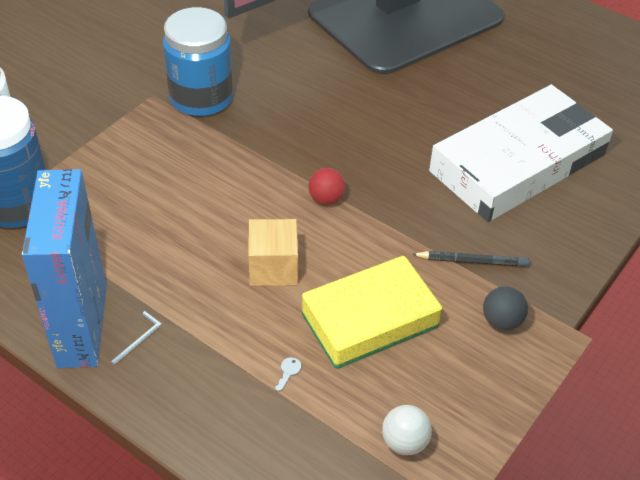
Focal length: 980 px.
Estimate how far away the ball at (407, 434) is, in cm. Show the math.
Actual span ≈ 4.1 cm
Endpoints: (407, 405), (407, 454)
Span in the image = 454 - 405 = 49 px
Depth = focal length · actual span / span in the image = 980 · 4.1 / 49 = 82.0 cm
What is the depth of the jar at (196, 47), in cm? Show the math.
Actual span ≈ 12.0 cm
Endpoints: (192, 8), (204, 115)
Span in the image = √((204 - 192)² + (115 - 8)²) = 108 px
Depth = focal length · actual span / span in the image = 980 · 12.0 / 108 = 108.9 cm
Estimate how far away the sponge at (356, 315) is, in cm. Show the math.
Actual span ≈ 11.8 cm
Endpoints: (314, 333), (427, 287)
Span in the image = √((427 - 314)² + (333 - 287)²) = 122 px
Depth = focal length · actual span / span in the image = 980 · 11.8 / 122 = 94.8 cm
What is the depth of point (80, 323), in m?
0.860
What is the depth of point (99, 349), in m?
0.922
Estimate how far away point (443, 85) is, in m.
1.197
